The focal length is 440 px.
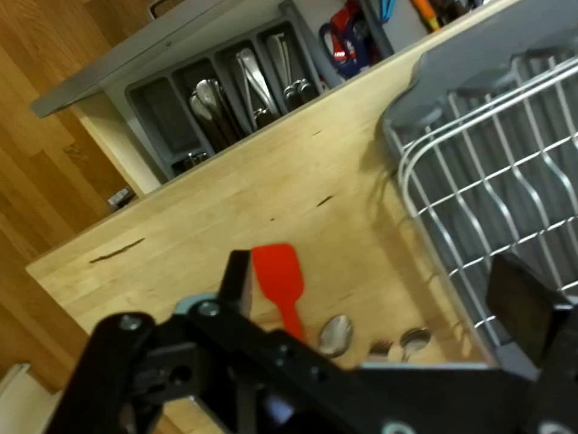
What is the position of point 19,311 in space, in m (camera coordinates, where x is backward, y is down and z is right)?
(-1.744, 0.374, -1.070)

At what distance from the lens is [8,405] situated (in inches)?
67.89

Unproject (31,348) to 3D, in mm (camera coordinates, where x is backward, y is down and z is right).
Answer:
(-1817, 542, -1065)

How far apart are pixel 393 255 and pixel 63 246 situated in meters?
0.411

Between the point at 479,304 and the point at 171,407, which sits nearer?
the point at 479,304

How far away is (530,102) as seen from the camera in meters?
0.423

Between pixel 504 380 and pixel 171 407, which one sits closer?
pixel 504 380

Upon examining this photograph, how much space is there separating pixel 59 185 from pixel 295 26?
1.237m

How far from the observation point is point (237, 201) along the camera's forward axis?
1.708 ft

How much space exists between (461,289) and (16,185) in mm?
1545

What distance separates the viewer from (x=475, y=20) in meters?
0.431

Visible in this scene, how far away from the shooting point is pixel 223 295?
0.125 m

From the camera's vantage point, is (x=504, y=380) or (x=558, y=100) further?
(x=558, y=100)

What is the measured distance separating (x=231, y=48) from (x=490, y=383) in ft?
1.944

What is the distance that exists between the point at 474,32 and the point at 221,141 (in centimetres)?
36.4

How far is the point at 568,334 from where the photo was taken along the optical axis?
0.098m

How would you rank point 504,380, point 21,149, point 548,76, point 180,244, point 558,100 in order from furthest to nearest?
1. point 21,149
2. point 180,244
3. point 558,100
4. point 548,76
5. point 504,380

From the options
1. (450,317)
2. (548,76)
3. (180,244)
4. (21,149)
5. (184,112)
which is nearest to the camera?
(548,76)

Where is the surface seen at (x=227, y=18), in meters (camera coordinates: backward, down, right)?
(-0.592, -0.265, -0.083)

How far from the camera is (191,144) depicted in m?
0.662

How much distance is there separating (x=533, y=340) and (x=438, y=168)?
13.32 inches

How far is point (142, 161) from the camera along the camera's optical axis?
0.664 metres

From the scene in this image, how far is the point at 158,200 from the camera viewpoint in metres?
0.521
